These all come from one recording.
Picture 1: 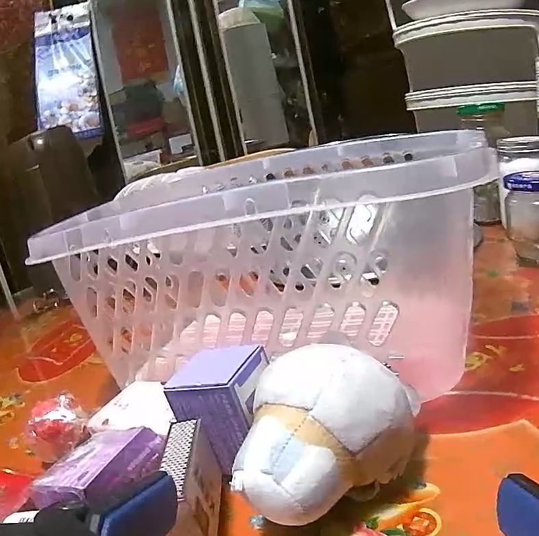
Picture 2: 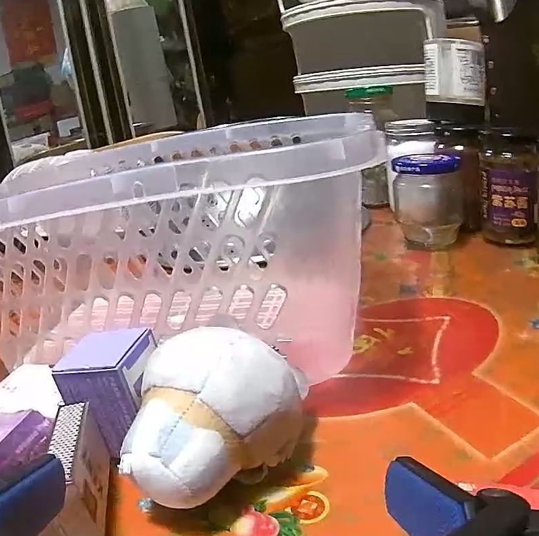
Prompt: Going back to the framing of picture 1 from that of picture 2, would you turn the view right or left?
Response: Left

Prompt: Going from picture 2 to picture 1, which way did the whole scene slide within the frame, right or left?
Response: Right

